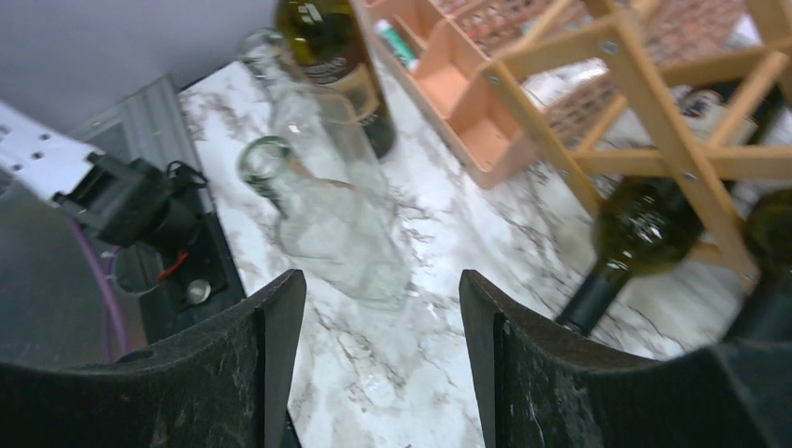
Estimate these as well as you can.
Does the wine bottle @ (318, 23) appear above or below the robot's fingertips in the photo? Above.
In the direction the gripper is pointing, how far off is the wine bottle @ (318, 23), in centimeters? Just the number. 25.7
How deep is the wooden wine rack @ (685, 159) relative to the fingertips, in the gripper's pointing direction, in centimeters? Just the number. 11.0
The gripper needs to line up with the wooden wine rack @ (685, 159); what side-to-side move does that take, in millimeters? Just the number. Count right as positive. 183
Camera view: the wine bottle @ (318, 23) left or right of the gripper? left
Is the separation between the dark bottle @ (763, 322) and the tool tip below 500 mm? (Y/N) Y.
